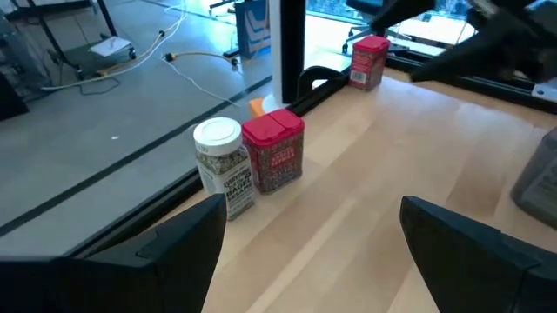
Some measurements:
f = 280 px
Tell me how wide the white-lidded jar is. Report lengths in cm.
5.2 centimetres
To grasp the white lid, what opening width is needed, in cm?
4.2 centimetres
